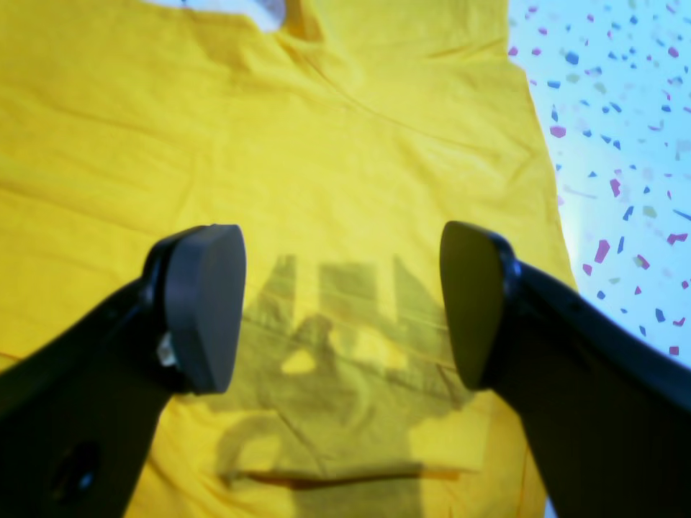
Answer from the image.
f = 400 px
From this vantage point, how far off is the spot at pixel <250, 270> (cm)? Reply in plain English. It's roughly 25.6cm from the lens.
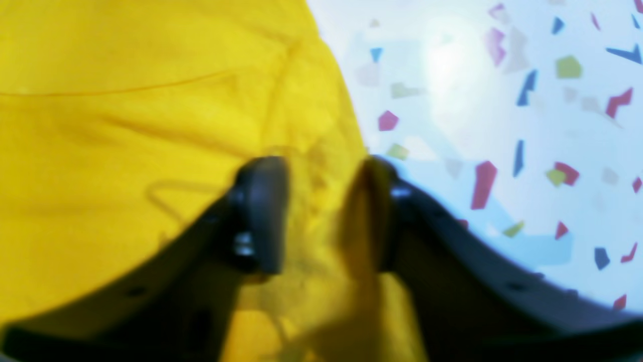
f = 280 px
From this vantage point, how far off is the spot at pixel <547, 303> (cm)? Reply in plain English. It's roughly 4.8cm from the lens.
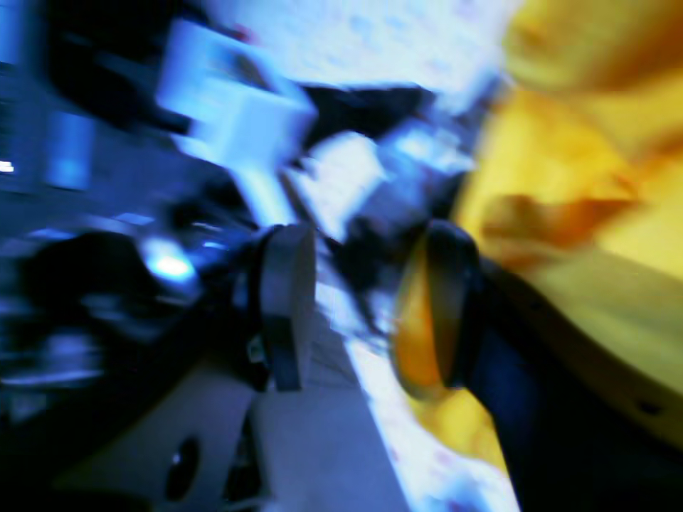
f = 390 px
From this vantage point, how far off is the spot at pixel <427, 82> (cm)? Reply in plain English. It's roughly 24.1cm from the lens.
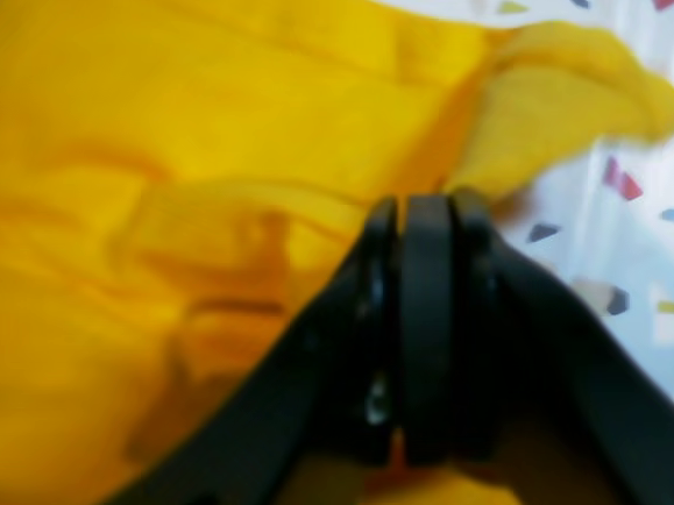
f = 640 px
From this vantage point, how far off is the spot at pixel <657, 336> (cm)? Reply in plain English. It's roughly 18.0cm from the lens.
